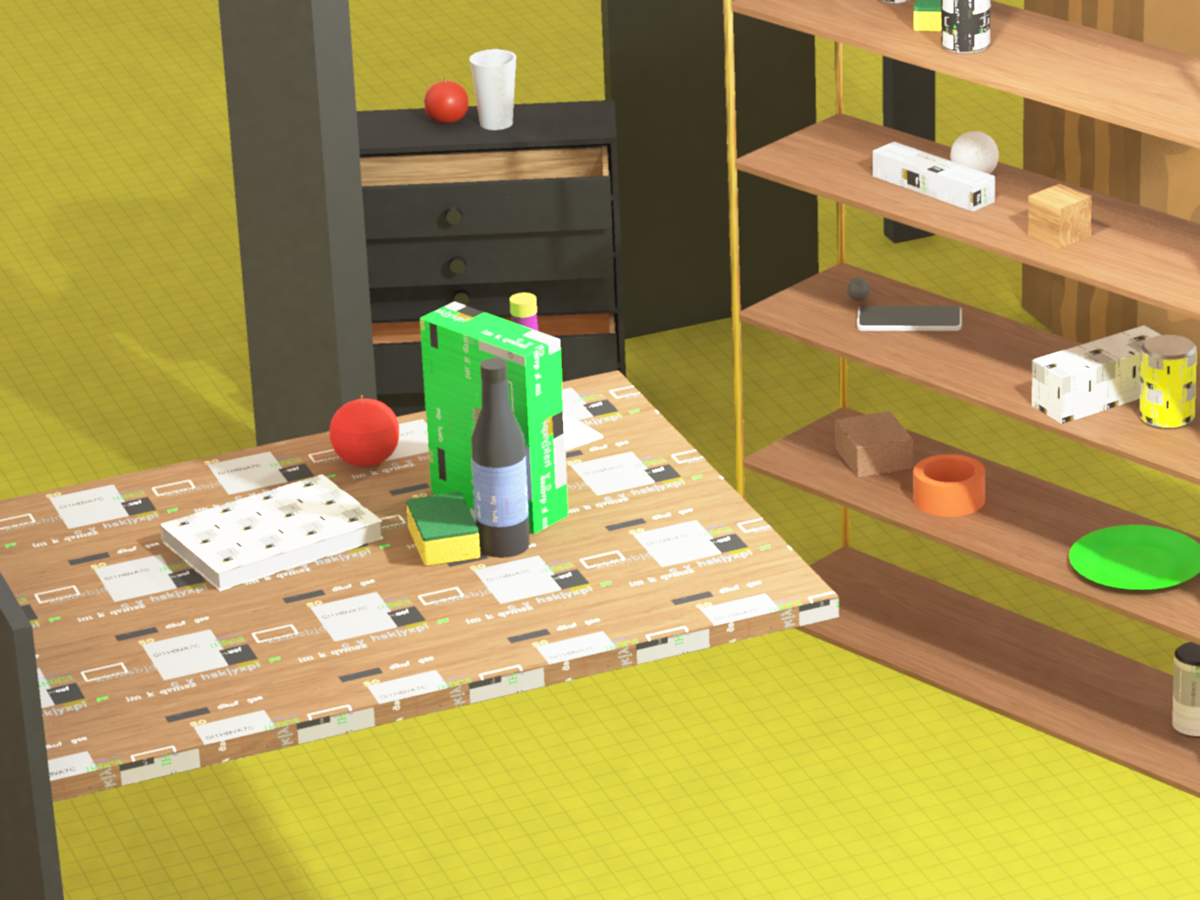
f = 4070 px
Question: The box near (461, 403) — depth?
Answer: About 4.69 metres.

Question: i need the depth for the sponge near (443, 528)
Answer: About 4.62 metres.

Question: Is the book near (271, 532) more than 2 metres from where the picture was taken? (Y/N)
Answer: Y.

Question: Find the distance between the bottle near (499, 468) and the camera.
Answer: About 4.58 metres.

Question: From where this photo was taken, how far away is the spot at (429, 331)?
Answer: About 4.68 metres.

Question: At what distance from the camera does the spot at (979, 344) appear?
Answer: About 5.77 metres.

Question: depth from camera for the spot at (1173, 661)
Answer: About 5.92 metres.

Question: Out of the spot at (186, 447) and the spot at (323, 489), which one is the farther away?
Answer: The spot at (186, 447).

